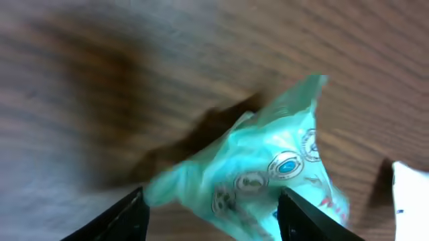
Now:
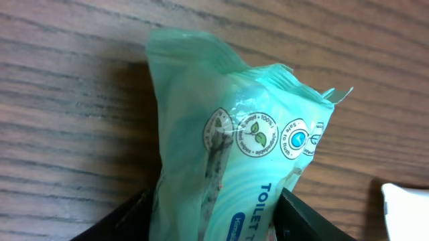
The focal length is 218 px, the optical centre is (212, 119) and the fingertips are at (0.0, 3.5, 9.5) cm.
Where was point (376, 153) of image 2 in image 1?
[390, 139]
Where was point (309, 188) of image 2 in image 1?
[343, 160]
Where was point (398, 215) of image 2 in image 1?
[404, 189]
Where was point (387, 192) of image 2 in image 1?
[396, 168]
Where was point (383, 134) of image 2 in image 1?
[398, 125]
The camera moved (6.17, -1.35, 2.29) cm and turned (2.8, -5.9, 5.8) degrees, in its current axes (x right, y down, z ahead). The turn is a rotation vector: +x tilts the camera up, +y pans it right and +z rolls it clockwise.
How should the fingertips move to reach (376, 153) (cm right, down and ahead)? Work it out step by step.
Same point in image 1: (390, 139)
Lens distortion: small
Corrected for the turn = (390, 139) rotated by (-2.8, 5.9, -5.8) degrees = (434, 131)
Disparity in x = 434 - 376 = 58 px
Pixels from centre = 434 - 212 = 222 px
Depth = (focal length · move right - pixels from centre · move ahead) / disparity = (218 · 6.17 - 222 · 2.29) / 58 = (1345.06 - 508.38) / 58 = 836.68 / 58 = 14.4 cm
Right of the camera = (x - centre x) · depth / focal length = (376 - 212) · 14.4 / 218 = 10.8 cm
Down from the camera = (y - centre y) · depth / focal length = (153 - 119) · 14.4 / 218 = 2.2 cm
Offset = (right, down, depth) - fingertips = (10.8, 2.2, 14.4) - (0.0, 3.5, 9.5) = (10.8, -1.3, 4.9) cm
Between the fingers? no
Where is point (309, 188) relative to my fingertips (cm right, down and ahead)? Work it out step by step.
Same point in image 1: (343, 160)
Lens distortion: small
Corrected for the turn = (343, 160) rotated by (-2.8, 5.9, -5.8) degrees = (382, 159)
Disparity in x = 382 - 309 = 73 px
Pixels from centre = 382 - 212 = 170 px
Depth = (focal length · move right - pixels from centre · move ahead) / disparity = (218 · 6.17 - 170 · 2.29) / 73 = (1345.06 - 389.3) / 73 = 955.76 / 73 = 13.1 cm
Right of the camera = (x - centre x) · depth / focal length = (309 - 212) · 13.1 / 218 = 5.8 cm
Down from the camera = (y - centre y) · depth / focal length = (188 - 119) · 13.1 / 218 = 4.1 cm
Offset = (right, down, depth) - fingertips = (5.8, 4.1, 13.1) - (0.0, 3.5, 9.5) = (5.8, 0.6, 3.6) cm
Between the fingers? no
